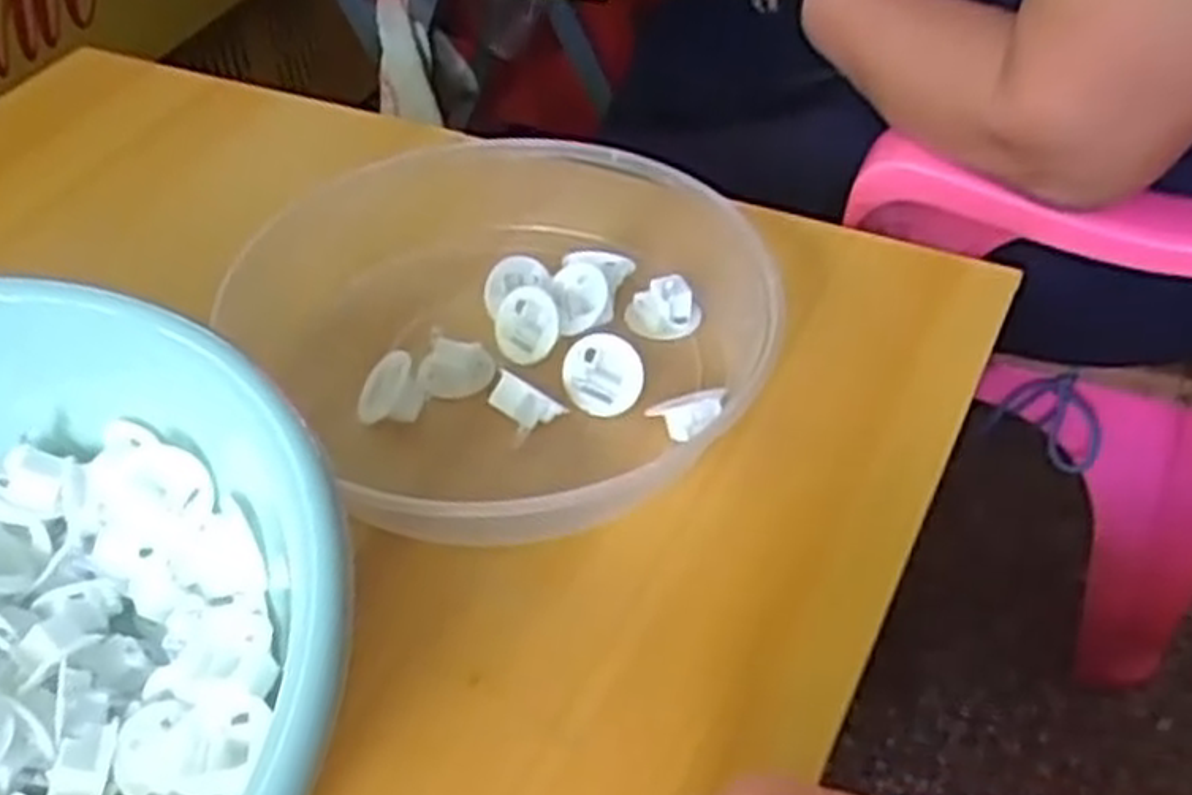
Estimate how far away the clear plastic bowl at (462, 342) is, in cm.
47.4
